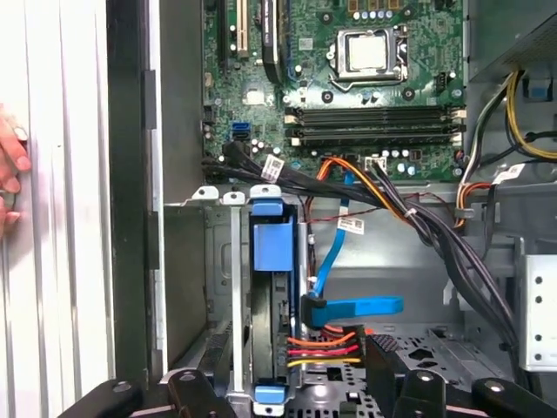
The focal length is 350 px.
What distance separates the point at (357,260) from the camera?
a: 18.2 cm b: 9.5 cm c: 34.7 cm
c
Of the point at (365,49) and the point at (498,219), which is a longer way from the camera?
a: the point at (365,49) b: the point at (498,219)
a
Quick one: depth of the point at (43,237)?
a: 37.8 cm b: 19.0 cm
a
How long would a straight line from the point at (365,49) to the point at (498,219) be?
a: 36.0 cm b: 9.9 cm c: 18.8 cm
c
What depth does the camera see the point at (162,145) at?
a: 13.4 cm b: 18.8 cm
b
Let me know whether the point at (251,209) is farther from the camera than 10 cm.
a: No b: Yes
b
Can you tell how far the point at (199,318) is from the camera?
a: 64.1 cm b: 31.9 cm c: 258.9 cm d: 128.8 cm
b
